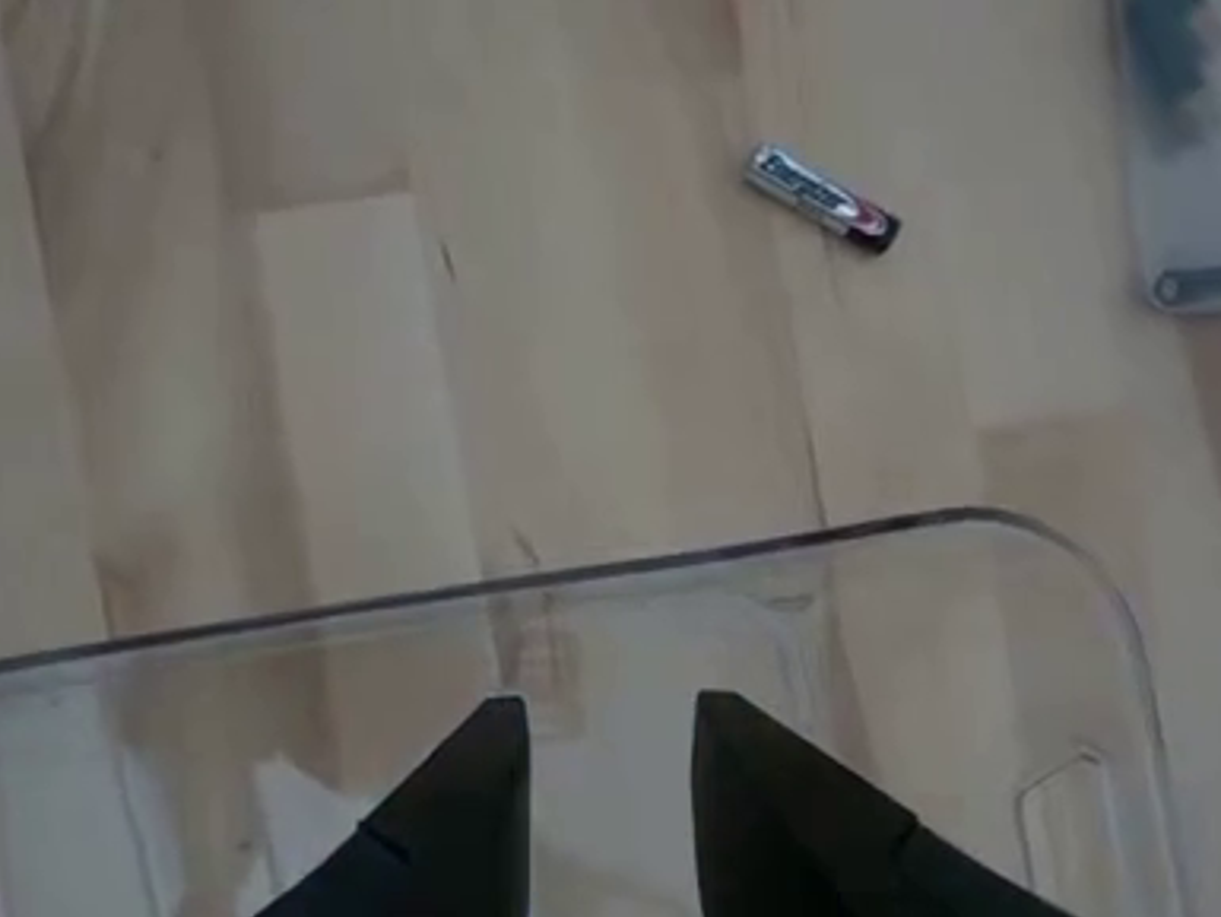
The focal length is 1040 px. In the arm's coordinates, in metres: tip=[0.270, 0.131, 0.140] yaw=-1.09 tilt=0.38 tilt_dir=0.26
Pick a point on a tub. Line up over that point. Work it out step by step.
Tub: pixel (290, 664)
Spot straight below the gripper: (484, 634)
Error right in the picture ≈ -0.048 m
Error up in the picture ≈ -0.007 m
Picture right, in the arm's axes = (cos(yaw), sin(yaw)) = (cos(-1.09), sin(-1.09)) = (0.462, -0.887)
Picture up, in the arm's axes = (-sin(yaw), cos(yaw)) = (0.887, 0.462)
Move = error right · picture right + error up · picture up = -0.048 · (0.462, -0.887) + (-0.007) · (0.887, 0.462) = (-0.028, 0.039) m
Target = tip + move = (0.270, 0.131) + (-0.028, 0.039) = (0.242, 0.170) m
Length of the move = √((-0.028)² + 0.039²) = 0.048 m
Lined up to begin with (within 0.02 m)? 0.048 ≥ 0.02, so no
